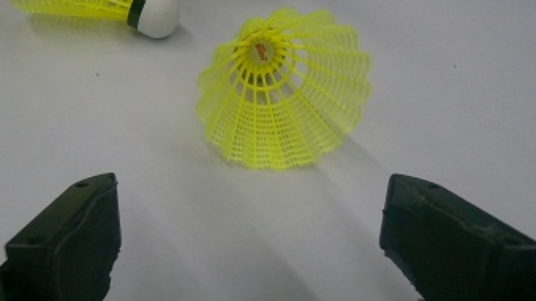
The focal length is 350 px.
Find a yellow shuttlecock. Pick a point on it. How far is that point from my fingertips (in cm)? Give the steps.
Where the fingertips would meet: at (247, 189), depth ≈ 11.2 cm
Yellow shuttlecock: at (285, 86), depth ≈ 16.9 cm
Ahead = object depth - fingertip depth = 16.9 - 11.2 = 5.7 cm
Right of the fingertips ≈ 2.3 cm
Down from the fingertips ≈ -4.7 cm
Distance = √(ahead² + right² + down²) = √(5.7² + 2.3² + (-4.7)²) = 7.7 cm
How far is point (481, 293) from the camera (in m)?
0.066
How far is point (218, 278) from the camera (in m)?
0.118
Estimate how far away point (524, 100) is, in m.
0.205
